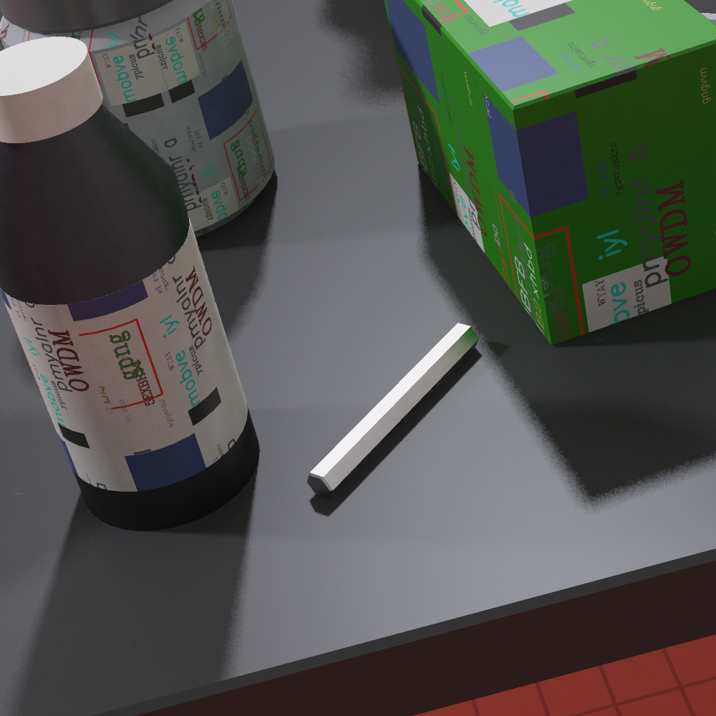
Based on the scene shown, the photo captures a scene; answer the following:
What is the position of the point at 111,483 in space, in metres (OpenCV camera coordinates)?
(-0.068, 0.034, 0.445)

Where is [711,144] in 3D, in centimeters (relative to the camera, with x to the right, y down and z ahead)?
(10.0, -6.0, 46.0)

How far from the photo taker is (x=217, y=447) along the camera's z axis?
0.447 metres

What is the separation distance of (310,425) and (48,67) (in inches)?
5.39

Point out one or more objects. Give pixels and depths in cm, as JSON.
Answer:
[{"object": "bottle", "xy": [114, 301], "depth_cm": 40.8}]

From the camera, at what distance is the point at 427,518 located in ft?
1.425

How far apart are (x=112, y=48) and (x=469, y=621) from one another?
232mm

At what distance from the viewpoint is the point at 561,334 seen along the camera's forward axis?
1.580 ft

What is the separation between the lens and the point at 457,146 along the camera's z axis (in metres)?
0.516

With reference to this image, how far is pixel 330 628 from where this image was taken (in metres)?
0.409

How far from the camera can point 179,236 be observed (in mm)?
417

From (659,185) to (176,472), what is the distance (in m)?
0.159

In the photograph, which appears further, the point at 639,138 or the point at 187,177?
the point at 187,177

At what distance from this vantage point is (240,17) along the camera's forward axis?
28.42 inches

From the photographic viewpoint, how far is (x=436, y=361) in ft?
1.560

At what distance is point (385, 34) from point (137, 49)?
0.176m

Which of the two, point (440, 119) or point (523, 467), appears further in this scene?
point (440, 119)

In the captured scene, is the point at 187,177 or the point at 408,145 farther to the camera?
the point at 408,145
